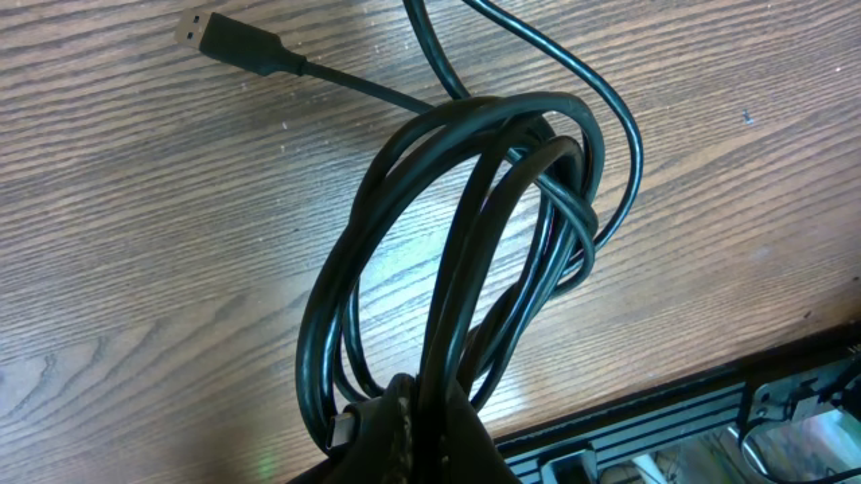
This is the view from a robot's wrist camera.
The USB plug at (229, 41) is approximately 0.6 inches in width.
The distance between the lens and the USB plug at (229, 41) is 6.7 inches.
